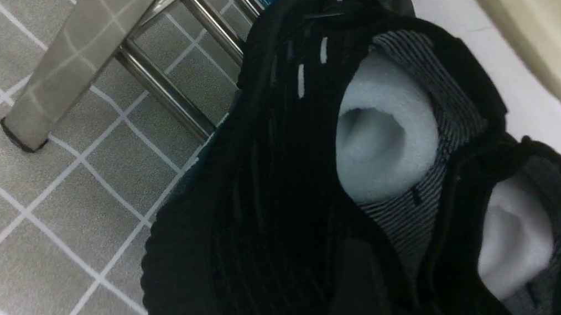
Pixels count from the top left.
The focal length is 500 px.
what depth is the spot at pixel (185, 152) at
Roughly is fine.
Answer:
0.32 m
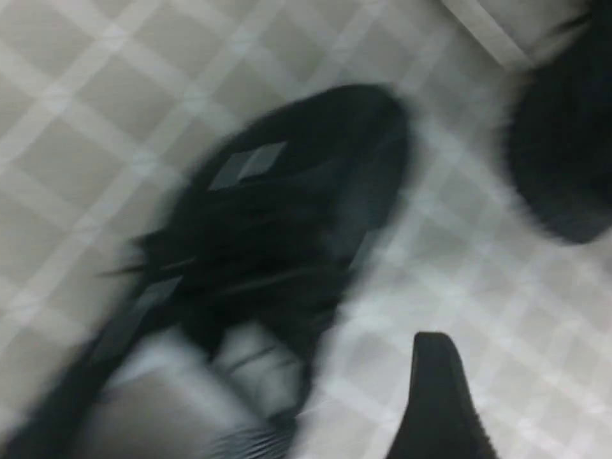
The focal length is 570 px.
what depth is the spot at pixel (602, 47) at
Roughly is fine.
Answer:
0.26 m
